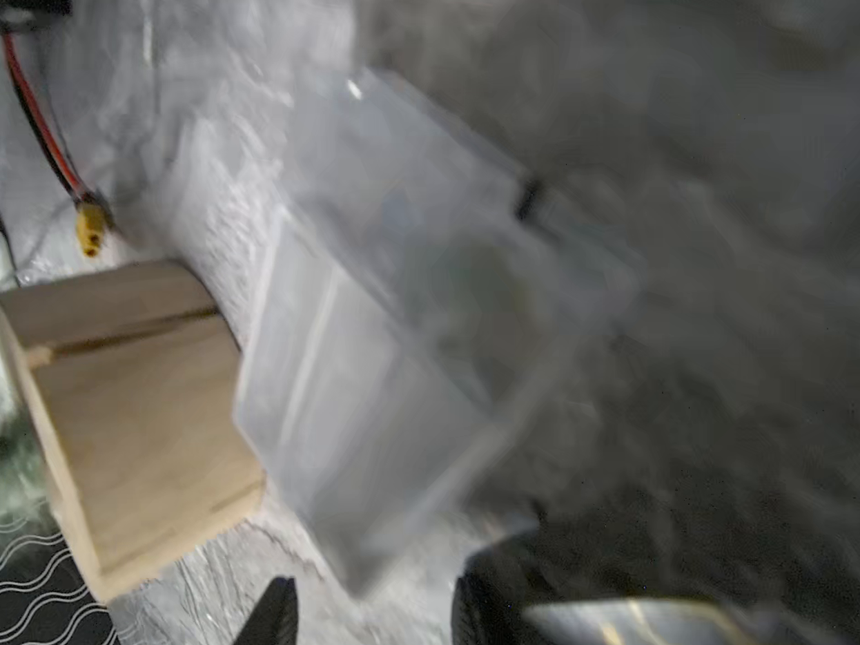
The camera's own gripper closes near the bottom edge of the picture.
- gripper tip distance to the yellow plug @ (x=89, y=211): 18.2 centimeters
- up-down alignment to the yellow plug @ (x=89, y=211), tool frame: up by 4.8 centimeters
